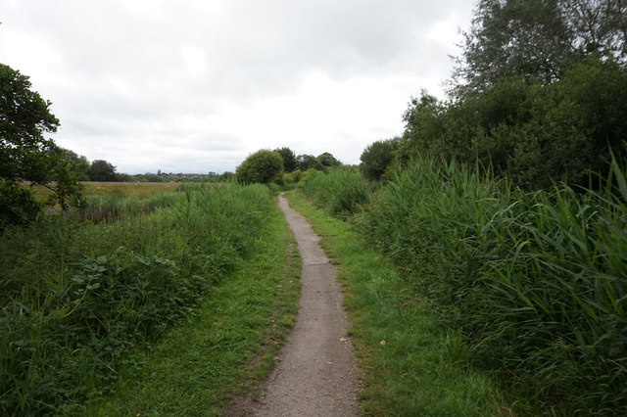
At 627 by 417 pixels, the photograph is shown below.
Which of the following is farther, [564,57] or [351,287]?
[564,57]

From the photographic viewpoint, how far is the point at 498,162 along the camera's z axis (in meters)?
6.52

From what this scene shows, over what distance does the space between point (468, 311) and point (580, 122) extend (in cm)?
426

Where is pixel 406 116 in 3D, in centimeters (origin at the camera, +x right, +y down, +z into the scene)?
(440, -436, 1352)

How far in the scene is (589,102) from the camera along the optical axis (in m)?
5.05

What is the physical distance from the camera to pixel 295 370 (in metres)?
3.00

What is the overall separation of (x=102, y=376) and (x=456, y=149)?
785 centimetres

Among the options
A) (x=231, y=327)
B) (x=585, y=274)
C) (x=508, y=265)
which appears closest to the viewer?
(x=585, y=274)

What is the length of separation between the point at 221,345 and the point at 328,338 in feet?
4.29

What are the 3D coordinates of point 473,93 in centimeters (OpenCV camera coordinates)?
(605, -435, 1074)

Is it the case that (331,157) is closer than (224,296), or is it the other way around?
(224,296)

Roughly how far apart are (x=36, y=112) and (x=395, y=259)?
22.3 feet

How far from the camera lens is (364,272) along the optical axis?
5.54 meters

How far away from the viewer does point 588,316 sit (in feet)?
7.72

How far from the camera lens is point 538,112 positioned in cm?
581

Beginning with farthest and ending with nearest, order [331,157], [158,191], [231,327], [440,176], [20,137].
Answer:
[331,157]
[158,191]
[440,176]
[20,137]
[231,327]

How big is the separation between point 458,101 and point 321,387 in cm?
838

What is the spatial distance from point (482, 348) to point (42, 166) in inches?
258

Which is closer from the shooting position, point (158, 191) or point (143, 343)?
point (143, 343)

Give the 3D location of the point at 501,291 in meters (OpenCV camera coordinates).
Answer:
(1.90, 0.84, 2.88)

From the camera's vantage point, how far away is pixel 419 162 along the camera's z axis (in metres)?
6.79

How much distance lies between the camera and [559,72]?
970cm

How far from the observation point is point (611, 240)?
94.3 inches
